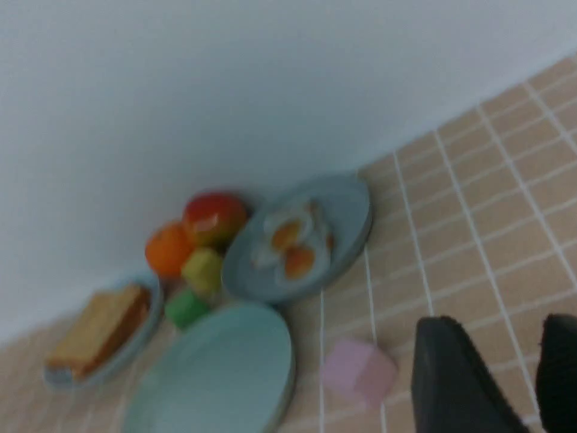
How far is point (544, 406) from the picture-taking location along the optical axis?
11.1cm

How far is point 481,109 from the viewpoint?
0.544 m

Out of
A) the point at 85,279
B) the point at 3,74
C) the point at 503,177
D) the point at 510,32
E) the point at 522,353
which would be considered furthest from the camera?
the point at 85,279

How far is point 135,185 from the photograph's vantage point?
66.9 centimetres

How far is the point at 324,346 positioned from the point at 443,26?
32.1cm

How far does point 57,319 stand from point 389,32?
25.50 inches

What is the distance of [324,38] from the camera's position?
1.771 feet

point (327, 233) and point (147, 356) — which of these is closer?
point (327, 233)

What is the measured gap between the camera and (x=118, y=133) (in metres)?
0.625

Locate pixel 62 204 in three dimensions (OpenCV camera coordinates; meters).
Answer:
(-0.290, -0.016, 0.698)

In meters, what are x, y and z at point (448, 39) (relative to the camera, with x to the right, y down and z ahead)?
(0.154, -0.170, 0.534)

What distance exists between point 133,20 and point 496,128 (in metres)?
0.363

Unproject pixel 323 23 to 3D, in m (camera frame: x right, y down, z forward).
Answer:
(0.034, -0.186, 0.531)

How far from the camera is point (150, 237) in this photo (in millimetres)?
719

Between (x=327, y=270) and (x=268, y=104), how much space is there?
206 millimetres

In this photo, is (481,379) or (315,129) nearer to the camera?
(481,379)

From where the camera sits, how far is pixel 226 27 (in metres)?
0.540

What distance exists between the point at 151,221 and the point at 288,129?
0.228 metres

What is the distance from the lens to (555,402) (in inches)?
4.19

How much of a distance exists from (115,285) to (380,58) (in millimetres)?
486

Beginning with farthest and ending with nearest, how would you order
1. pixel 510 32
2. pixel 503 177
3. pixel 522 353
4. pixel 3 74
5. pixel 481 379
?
pixel 3 74
pixel 510 32
pixel 503 177
pixel 522 353
pixel 481 379

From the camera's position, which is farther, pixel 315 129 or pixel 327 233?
pixel 315 129

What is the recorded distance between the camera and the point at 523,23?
1.707 feet
